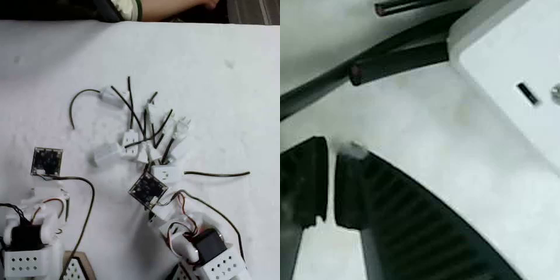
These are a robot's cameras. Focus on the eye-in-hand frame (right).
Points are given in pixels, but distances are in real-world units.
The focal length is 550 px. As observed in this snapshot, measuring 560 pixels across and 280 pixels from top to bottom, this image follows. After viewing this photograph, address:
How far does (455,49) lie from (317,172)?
41 mm

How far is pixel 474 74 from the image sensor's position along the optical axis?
0.124 m

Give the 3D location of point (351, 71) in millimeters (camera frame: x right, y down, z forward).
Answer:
(-16, -16, 128)

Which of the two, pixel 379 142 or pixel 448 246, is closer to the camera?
pixel 448 246

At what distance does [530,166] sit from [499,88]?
0.110 ft

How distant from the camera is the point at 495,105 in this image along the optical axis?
0.423ft

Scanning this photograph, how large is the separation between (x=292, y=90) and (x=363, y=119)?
23mm

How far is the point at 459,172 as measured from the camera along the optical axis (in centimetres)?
14.6

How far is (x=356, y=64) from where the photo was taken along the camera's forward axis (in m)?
0.129

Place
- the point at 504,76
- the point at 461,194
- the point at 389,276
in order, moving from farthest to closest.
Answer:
the point at 461,194 → the point at 504,76 → the point at 389,276

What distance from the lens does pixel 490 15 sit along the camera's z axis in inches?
4.79

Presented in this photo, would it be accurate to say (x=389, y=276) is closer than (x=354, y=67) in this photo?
Yes

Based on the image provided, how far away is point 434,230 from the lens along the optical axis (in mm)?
102

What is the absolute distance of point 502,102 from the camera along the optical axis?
0.128 meters

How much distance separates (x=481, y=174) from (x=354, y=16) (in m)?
0.052

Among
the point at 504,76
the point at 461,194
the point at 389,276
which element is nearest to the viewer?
the point at 389,276

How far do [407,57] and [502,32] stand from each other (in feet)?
0.079

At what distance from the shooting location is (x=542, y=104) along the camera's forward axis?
129 mm

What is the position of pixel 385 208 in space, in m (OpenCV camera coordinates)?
(-0.007, 0.013, 0.106)

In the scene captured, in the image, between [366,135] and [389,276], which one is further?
[366,135]

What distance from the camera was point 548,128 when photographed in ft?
0.436

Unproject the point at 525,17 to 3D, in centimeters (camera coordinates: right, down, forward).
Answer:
(2.2, -2.6, 11.9)
